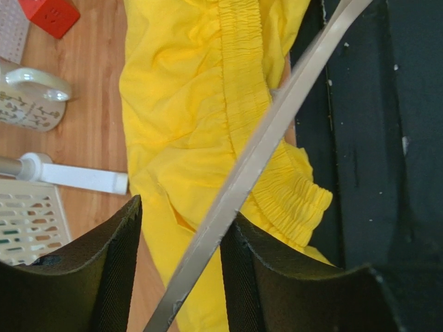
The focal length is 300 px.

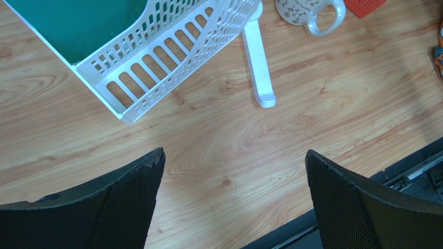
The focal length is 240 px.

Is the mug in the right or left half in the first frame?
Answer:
Left.
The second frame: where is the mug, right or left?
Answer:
Right.
